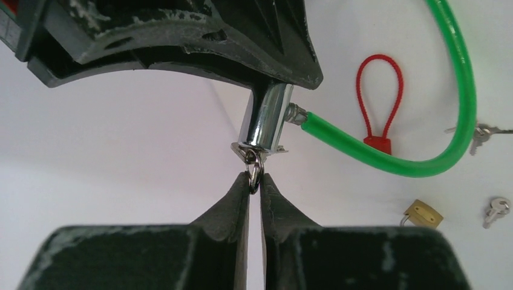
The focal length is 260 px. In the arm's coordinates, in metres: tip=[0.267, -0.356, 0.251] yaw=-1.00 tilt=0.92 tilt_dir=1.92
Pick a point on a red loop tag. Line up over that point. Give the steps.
Red loop tag: at (380, 142)
Where the gripper would land: (441, 68)
Gap right in the image: about -0.026 m
Gap up in the image: about -0.108 m
Image right, in the arm's axes = (cos(yaw), sin(yaw)) = (cos(-1.00), sin(-1.00)) = (0.540, -0.841)
Image up, in the arm's axes = (-sin(yaw), cos(yaw)) = (0.841, 0.540)
Move = gap right * image right + gap up * image up = -0.026 * (0.540, -0.841) + (-0.108) * (0.841, 0.540) = (-0.105, -0.036) m
Target = tip + move = (0.267, -0.356) + (-0.105, -0.036) = (0.162, -0.392) m
Distance to move = sqrt((-0.105)^2 + (-0.036)^2) = 0.111 m
Lined up already (within 0.02 m)? 0.111 >= 0.02, so no
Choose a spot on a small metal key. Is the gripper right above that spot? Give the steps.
Small metal key: at (497, 203)
Where the gripper would land: (441, 68)
Gap right in the image: about 0.105 m
Gap up in the image: about -0.114 m
Image right, in the arm's axes = (cos(yaw), sin(yaw)) = (cos(-1.00), sin(-1.00)) = (0.540, -0.841)
Image up, in the arm's axes = (-sin(yaw), cos(yaw)) = (0.841, 0.540)
Move = gap right * image right + gap up * image up = 0.105 * (0.540, -0.841) + (-0.114) * (0.841, 0.540) = (-0.039, -0.150) m
Target = tip + move = (0.267, -0.356) + (-0.039, -0.150) = (0.228, -0.506) m
Distance to move = sqrt((-0.039)^2 + (-0.150)^2) = 0.155 m
Lined up (within 0.02 m)? 0.155 >= 0.02, so no
